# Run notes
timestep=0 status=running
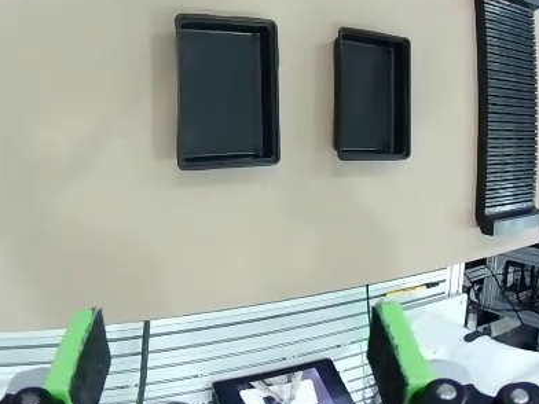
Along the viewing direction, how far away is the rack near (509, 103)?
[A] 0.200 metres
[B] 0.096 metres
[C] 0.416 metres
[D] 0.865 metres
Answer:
D
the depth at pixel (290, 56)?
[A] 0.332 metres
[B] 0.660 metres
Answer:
B
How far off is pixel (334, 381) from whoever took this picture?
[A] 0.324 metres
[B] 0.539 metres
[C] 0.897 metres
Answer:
C
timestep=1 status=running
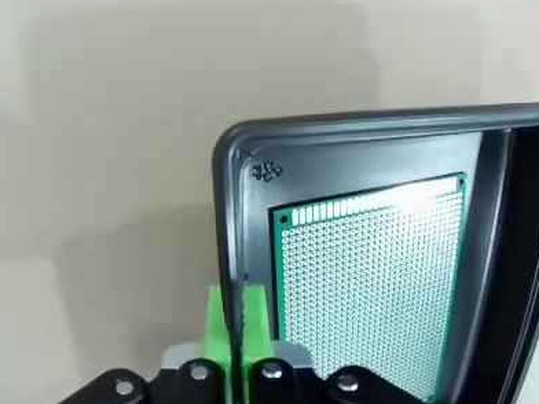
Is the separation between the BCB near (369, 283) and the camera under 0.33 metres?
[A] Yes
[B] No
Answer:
A
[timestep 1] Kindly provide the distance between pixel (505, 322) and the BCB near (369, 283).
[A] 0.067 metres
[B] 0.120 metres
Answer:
A
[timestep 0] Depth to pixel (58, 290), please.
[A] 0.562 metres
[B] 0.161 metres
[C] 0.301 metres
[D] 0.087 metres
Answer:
A
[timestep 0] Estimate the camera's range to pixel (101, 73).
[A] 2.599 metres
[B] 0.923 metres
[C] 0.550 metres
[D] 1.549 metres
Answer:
C
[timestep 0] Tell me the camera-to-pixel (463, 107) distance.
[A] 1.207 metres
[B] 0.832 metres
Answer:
B
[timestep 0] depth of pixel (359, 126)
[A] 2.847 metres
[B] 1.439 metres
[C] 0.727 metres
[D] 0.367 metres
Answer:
C
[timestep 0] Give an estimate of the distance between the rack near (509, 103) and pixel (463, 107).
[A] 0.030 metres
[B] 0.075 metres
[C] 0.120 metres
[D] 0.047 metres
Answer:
C
